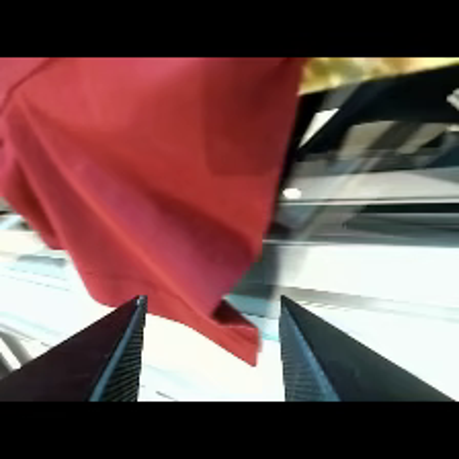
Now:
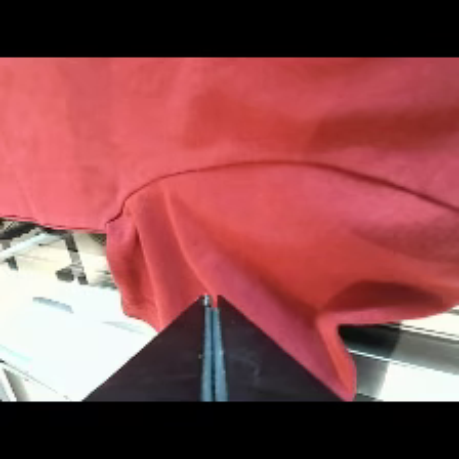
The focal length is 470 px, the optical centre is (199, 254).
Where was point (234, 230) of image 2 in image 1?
[84, 125]
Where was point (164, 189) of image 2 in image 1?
[20, 100]
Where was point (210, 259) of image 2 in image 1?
[81, 165]
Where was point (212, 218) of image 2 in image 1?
[65, 118]
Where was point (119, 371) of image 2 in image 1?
on the gripper
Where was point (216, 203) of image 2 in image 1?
[60, 100]
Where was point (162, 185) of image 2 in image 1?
[17, 96]
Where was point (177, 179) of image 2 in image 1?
[24, 85]
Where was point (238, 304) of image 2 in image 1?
[115, 205]
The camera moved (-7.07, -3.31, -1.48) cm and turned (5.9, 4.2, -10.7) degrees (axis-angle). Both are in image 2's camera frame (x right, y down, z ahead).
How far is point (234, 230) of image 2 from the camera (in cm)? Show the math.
Match in image 1: (84, 125)
Lens distortion: small
Without the rotation = (84, 125) rotated by (-5.9, -4.2, 10.7) degrees = (72, 152)
Parallax in x = 72 − 234 = -162 px
Pixels from centre = 72 − 199 = -127 px
Depth = (focal length × move right − pixels from centre × move ahead) ÷ parallax = (470 × (-7.07) − (-127) × (-1.48)) ÷ (-162) = (-3322.9 − 187.96) ÷ (-162) = -3510.86 ÷ (-162) = 21.7 cm
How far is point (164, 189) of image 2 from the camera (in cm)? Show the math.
Match in image 1: (20, 100)
Lens distortion: small
Without the rotation = (20, 100) rotated by (-5.9, -4.2, 10.7) degrees = (14, 115)
Parallax in x = 14 − 164 = -150 px
Pixels from centre = 14 − 199 = -185 px
Depth = (focal length × move right − pixels from centre × move ahead) ÷ parallax = (470 × (-7.07) − (-185) × (-1.48)) ÷ (-150) = (-3322.9 − 273.8) ÷ (-150) = -3596.7 ÷ (-150) = 24.0 cm
